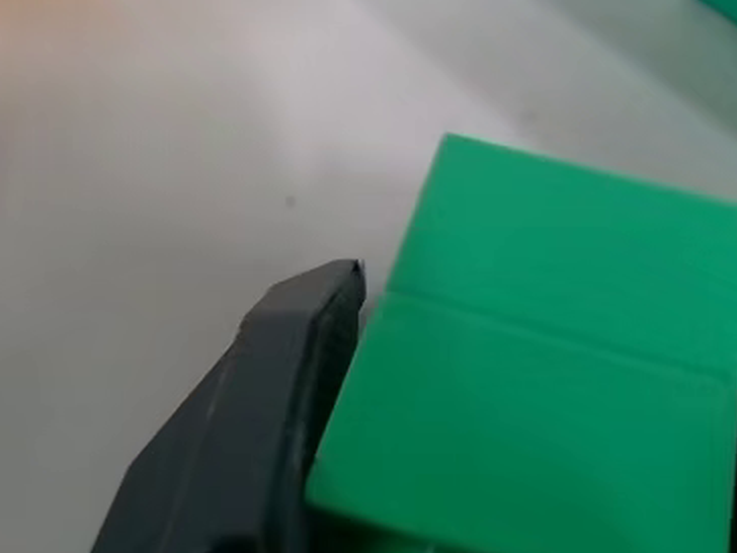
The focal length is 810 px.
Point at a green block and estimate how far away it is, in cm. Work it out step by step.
Position in the image: (527, 454)
Edges: (348, 375), (734, 469)
Size in the image = √((734 − 348)² + (469 − 375)²) = 397 px
True size ≈ 3.4 cm
Depth = focal length × true size / size in the image = 810 × 3.4 / 397 = 6.9 cm
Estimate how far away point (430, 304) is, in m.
0.074
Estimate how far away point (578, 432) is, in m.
0.067
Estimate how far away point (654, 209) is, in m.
0.081
